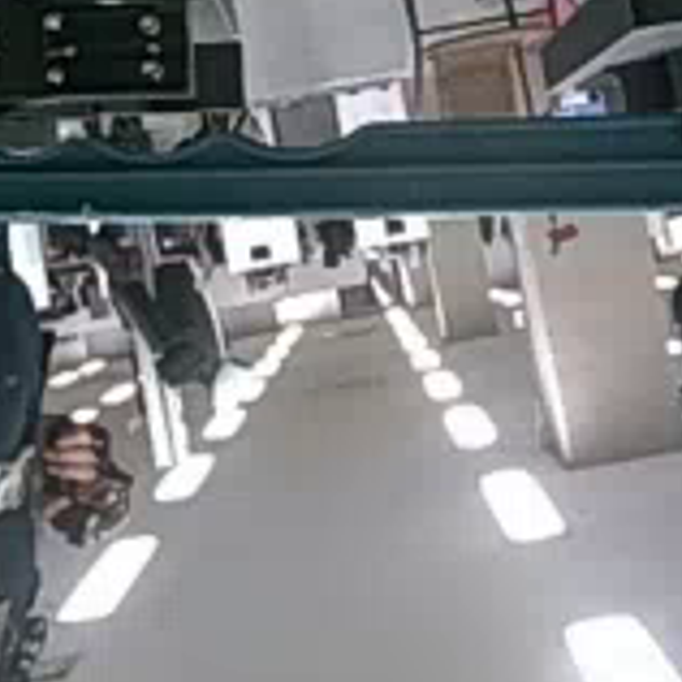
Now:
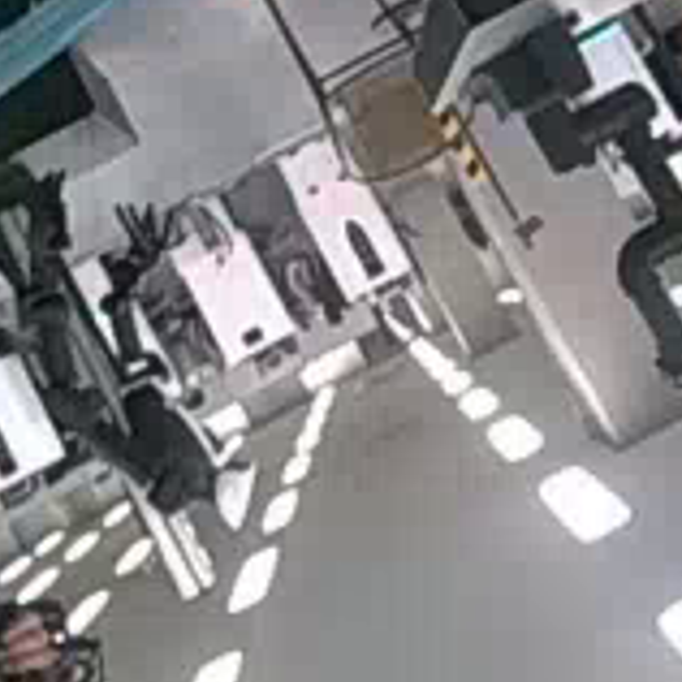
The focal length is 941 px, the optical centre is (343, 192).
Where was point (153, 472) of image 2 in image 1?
[166, 343]
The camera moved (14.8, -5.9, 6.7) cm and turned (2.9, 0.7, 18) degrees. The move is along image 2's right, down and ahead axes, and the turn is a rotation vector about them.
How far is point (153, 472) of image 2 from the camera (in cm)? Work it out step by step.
Match in image 1: (166, 343)
Lens distortion: small
Corrected for the turn = (166, 343) rotated by (-2.9, -0.7, -18) degrees = (216, 442)
Shift in x = 216 − 153 = 63 px
Pixels from centre = 216 − 343 = -127 px
Depth = (focal length × move right − pixels from centre × move ahead) ÷ shift = (941 × 14.8 − (-127) × 6.7) ÷ 63 = (13926.8 − (-850.9)) ÷ 63 = 14777.7 ÷ 63 = 234.6 cm
